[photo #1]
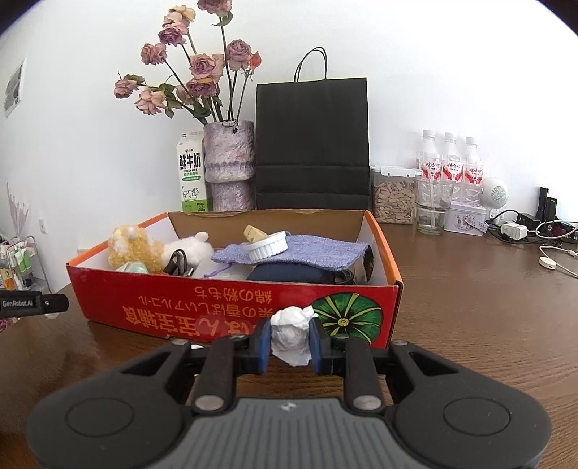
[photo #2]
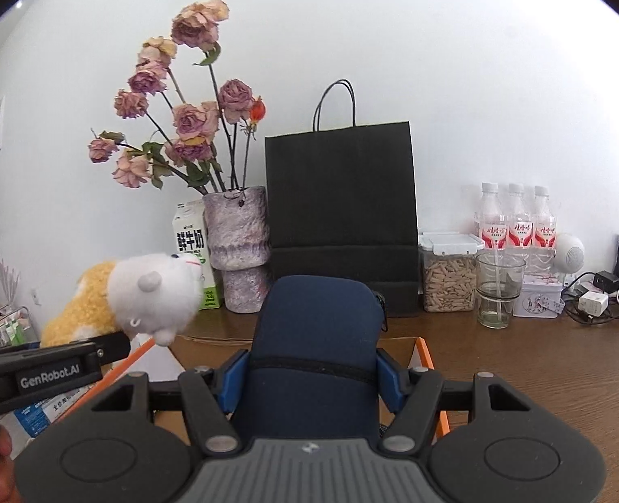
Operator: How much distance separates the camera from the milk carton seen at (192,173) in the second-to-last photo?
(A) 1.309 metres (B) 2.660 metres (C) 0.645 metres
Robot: C
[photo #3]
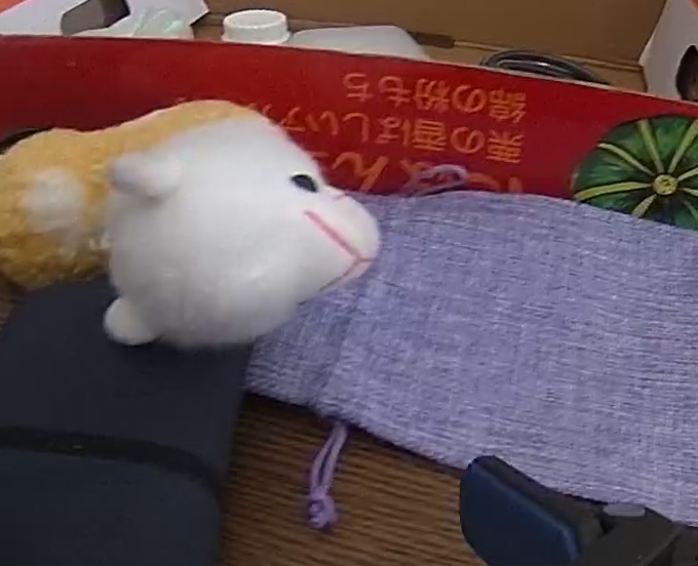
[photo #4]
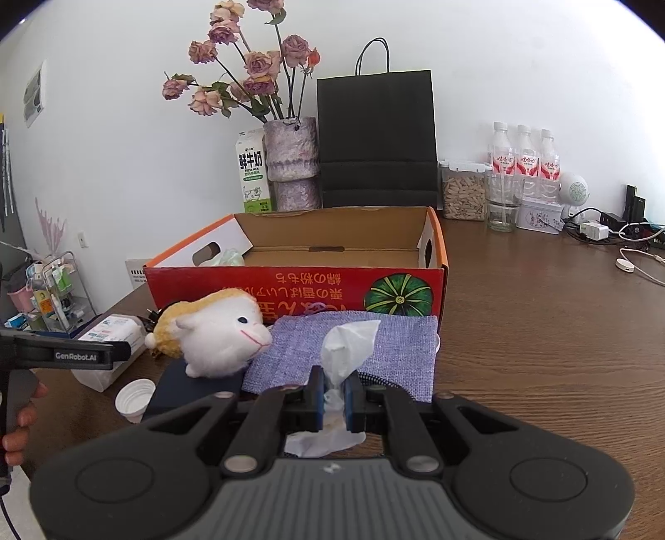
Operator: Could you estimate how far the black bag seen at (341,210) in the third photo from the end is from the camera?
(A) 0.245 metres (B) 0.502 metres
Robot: B
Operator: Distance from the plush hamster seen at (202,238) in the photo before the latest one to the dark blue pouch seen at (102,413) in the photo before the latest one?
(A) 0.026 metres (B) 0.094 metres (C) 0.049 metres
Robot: C
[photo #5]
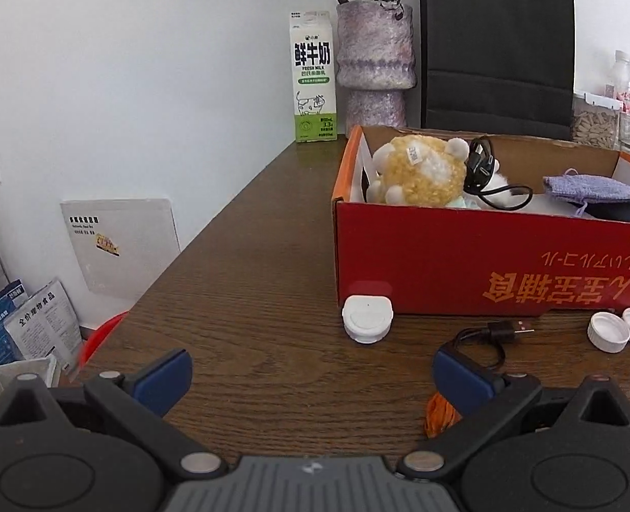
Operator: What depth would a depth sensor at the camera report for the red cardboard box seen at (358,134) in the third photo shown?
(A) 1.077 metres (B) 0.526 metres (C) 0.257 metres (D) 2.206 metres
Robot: C
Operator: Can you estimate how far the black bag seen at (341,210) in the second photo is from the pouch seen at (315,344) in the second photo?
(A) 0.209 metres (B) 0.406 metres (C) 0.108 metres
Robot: B
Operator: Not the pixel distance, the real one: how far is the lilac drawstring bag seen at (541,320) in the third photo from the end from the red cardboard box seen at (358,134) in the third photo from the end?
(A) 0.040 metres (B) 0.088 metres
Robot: B
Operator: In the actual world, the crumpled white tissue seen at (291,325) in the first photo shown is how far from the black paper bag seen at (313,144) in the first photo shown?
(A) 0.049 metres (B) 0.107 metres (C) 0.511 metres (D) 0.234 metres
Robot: C
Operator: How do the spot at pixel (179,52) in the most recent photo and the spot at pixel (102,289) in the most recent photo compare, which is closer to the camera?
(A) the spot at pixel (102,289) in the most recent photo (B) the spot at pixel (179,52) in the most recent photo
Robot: B
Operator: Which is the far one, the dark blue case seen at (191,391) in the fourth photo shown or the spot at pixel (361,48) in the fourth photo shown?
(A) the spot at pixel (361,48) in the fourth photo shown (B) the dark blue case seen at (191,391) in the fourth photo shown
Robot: A
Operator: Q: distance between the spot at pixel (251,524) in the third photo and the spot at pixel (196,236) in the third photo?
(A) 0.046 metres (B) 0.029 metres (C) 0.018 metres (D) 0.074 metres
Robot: D
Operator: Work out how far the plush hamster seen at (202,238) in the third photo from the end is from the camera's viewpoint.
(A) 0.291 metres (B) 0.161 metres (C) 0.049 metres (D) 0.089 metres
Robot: B
